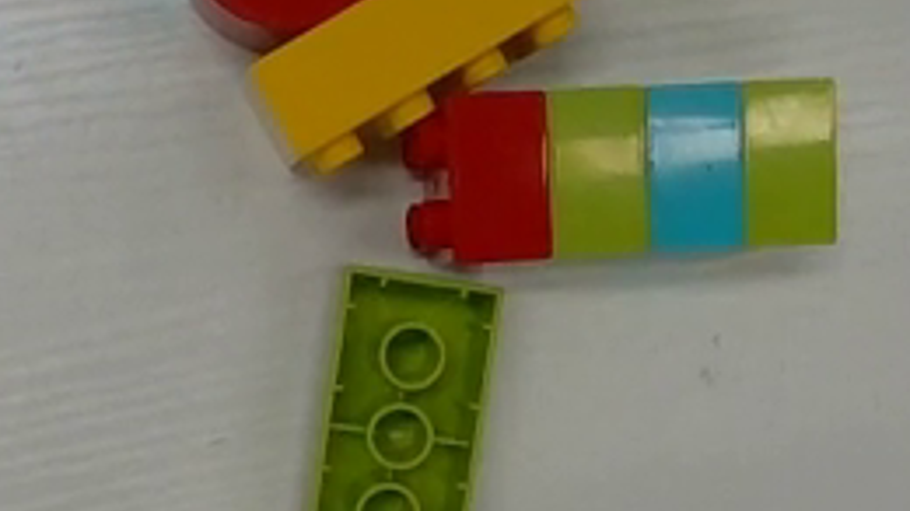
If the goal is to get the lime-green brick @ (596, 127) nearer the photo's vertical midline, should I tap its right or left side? right
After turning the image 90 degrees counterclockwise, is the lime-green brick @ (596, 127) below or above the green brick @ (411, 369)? above
